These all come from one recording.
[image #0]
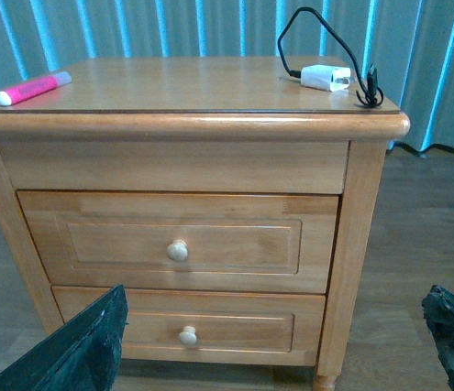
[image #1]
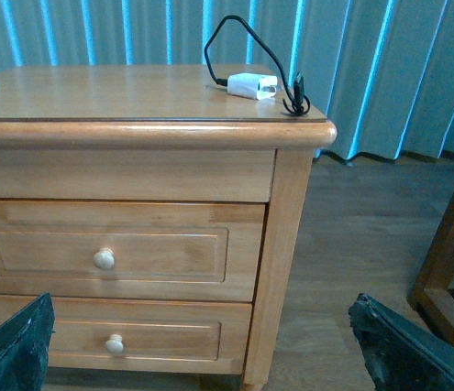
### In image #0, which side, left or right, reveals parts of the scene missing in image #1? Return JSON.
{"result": "left"}

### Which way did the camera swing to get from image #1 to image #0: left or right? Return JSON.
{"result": "left"}

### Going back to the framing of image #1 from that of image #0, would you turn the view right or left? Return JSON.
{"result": "right"}

